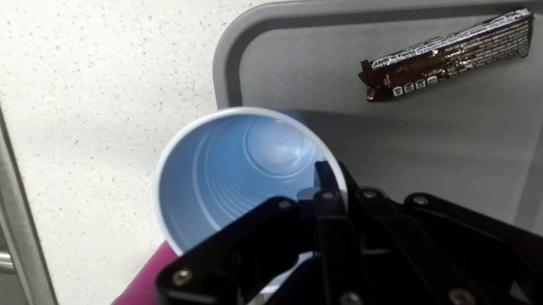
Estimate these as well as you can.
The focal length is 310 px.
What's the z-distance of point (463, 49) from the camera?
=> roughly 23.2 centimeters
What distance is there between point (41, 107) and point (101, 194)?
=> roughly 10.7 centimeters
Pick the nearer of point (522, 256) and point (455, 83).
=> point (522, 256)
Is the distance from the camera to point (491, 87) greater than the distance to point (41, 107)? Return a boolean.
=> false
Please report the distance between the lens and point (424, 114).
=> roughly 27.9 centimeters
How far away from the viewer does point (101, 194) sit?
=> roughly 34.6 centimeters
